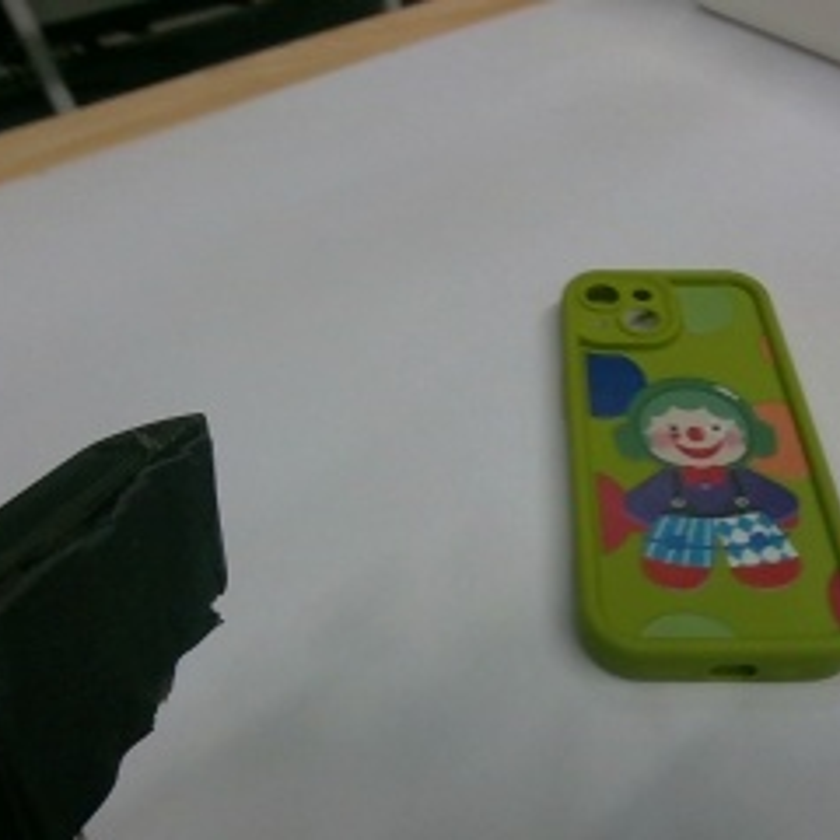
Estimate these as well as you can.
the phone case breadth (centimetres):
7
